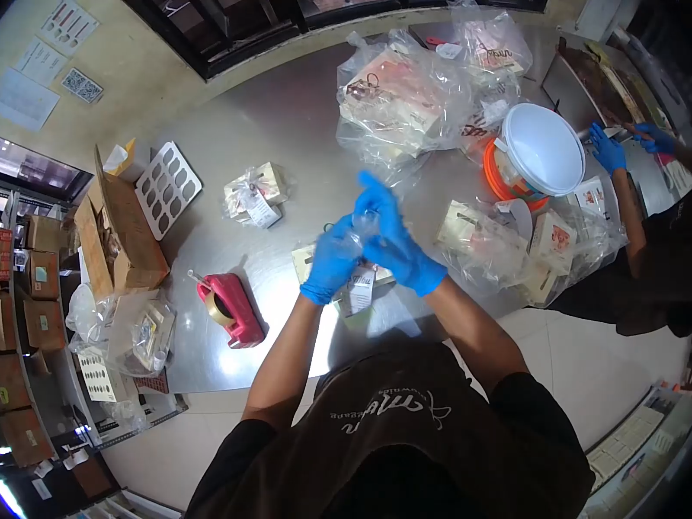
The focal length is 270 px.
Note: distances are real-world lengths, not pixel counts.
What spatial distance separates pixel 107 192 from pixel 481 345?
3.469ft

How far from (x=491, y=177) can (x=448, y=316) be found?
453mm

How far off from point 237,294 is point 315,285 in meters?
0.346

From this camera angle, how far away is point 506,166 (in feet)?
1.656

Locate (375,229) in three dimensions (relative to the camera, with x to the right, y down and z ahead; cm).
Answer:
(4.0, -4.2, 36.2)

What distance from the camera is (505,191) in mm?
589

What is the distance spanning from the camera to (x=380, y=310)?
0.618m

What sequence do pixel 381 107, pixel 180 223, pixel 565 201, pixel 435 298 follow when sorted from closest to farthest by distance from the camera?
pixel 435 298 < pixel 381 107 < pixel 565 201 < pixel 180 223

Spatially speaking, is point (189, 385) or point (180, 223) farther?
point (180, 223)

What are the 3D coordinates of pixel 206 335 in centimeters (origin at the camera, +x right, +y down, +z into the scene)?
(-41.6, 23.0, 69.4)

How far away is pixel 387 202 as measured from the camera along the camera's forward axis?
0.311 m

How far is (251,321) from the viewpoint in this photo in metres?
0.618

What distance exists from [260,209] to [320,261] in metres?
0.324

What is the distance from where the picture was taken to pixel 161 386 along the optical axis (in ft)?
2.262

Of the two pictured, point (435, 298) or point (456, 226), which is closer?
point (435, 298)

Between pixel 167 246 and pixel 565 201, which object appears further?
pixel 167 246

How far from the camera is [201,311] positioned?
70.7cm

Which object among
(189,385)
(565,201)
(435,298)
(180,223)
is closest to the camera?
(435,298)

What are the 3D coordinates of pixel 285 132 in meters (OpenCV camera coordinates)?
(-0.227, -0.488, 0.914)

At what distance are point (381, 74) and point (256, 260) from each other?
569 mm

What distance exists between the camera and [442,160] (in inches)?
26.10

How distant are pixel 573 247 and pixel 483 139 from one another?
1.194ft

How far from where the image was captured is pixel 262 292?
671mm
